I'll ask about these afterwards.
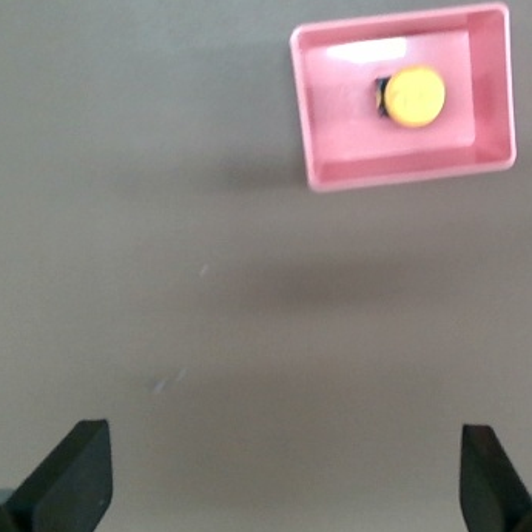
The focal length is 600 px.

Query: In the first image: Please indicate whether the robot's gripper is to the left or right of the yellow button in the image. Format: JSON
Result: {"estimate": "left"}
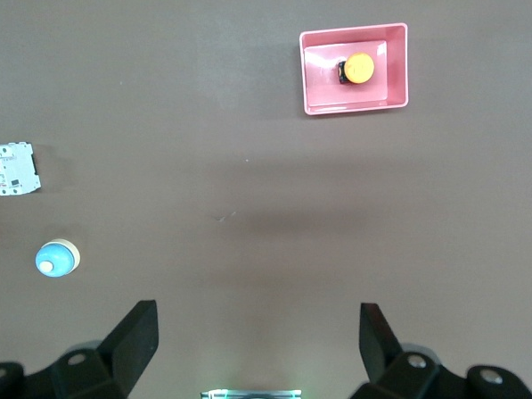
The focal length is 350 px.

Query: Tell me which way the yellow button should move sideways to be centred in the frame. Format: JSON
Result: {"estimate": "left"}
